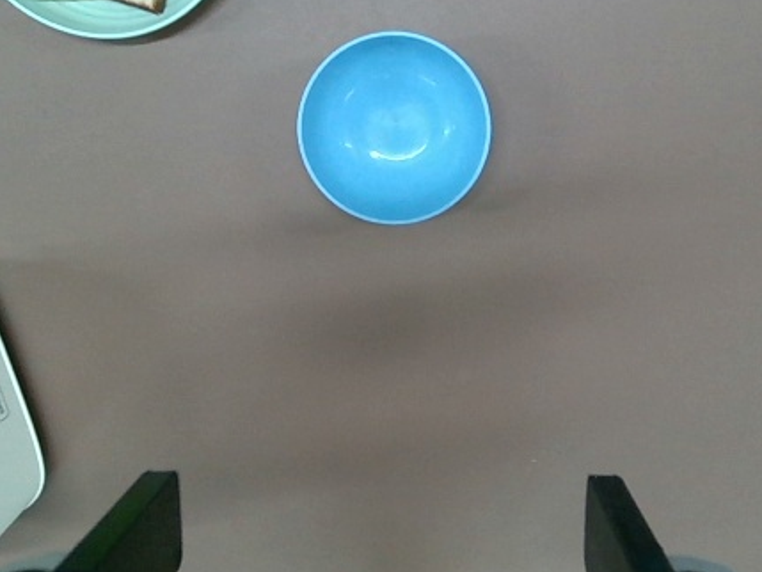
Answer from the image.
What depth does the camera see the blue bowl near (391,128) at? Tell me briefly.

Roughly 513 mm.

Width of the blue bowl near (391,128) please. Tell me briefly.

It's about 136 mm across.

